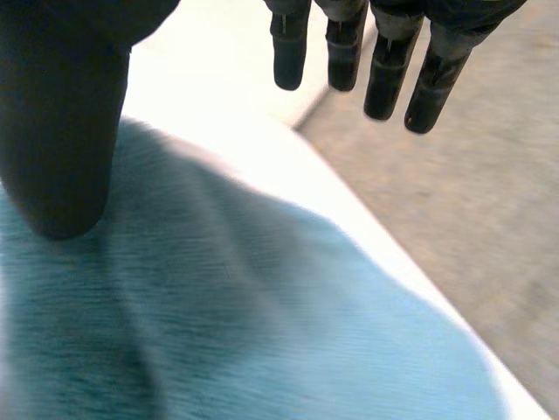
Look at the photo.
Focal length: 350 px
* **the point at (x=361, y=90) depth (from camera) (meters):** 0.780
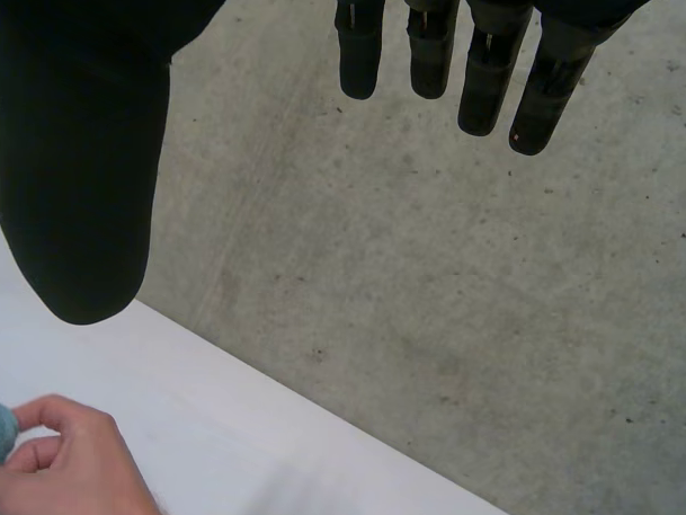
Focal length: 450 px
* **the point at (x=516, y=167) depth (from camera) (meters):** 0.619
